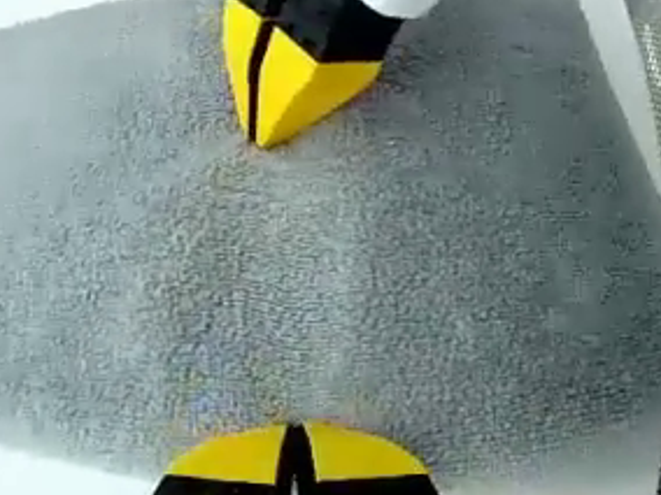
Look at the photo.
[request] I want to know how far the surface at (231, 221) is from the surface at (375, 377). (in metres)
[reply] Around 0.065 m
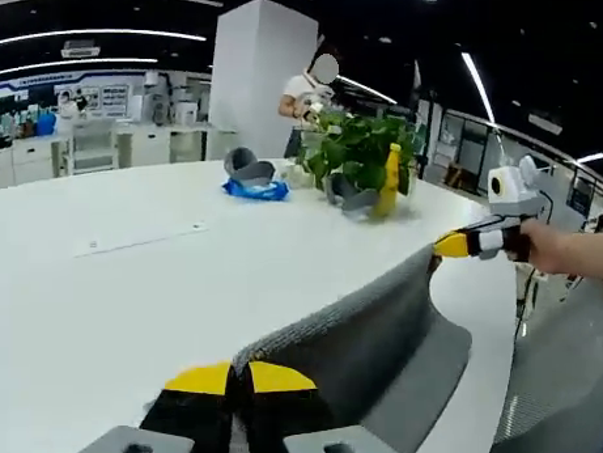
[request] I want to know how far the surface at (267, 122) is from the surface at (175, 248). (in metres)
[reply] Around 3.208 m
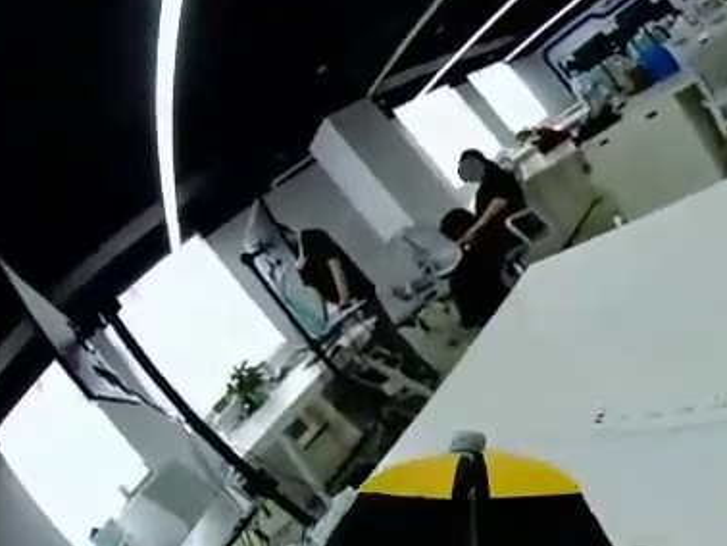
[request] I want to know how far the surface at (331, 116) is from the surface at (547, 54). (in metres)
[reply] Around 3.362 m
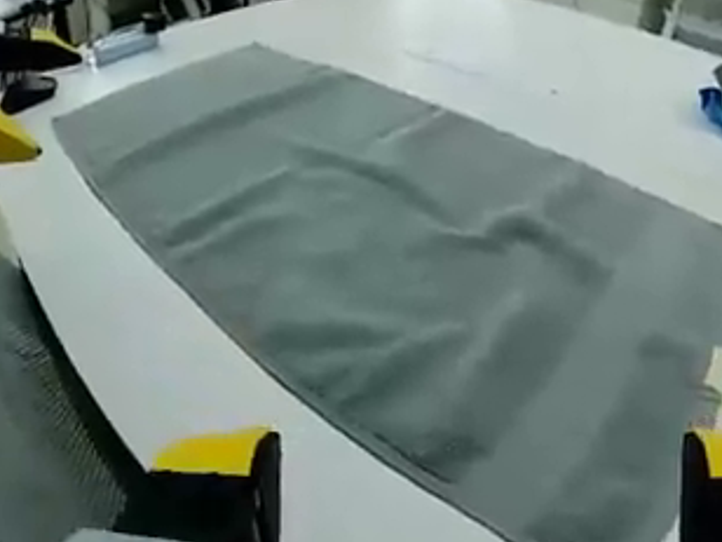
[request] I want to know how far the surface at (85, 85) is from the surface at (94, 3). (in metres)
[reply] Around 2.567 m
